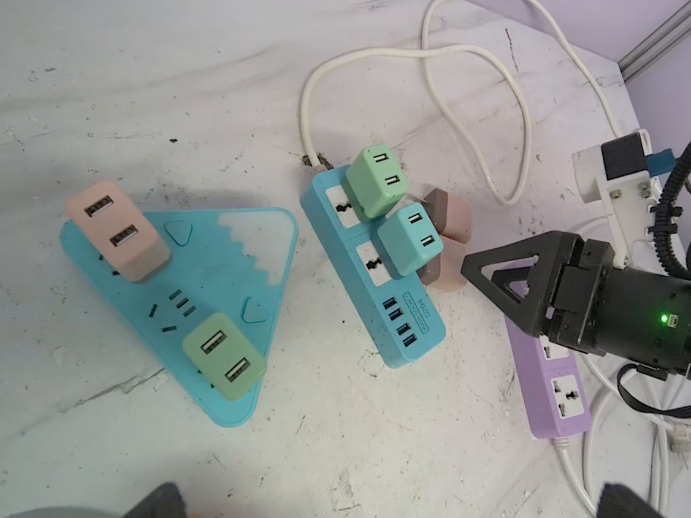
Seen from the camera, which is farther off, the spot at pixel (144, 44) or the triangular blue socket @ (213, 268)? the spot at pixel (144, 44)
Is the spot at pixel (26, 133) nearer than 700 mm to the camera or not? Yes or no? yes
For my depth test, please say which of the spot at pixel (420, 142) and the spot at pixel (209, 495) is the farther object. the spot at pixel (420, 142)
depth of the spot at pixel (301, 40) 423 mm
Find the distance between the spot at pixel (149, 369) and the camera. 280 mm
Where along the depth axis is the spot at pixel (536, 467), counting from the camera? 354 mm
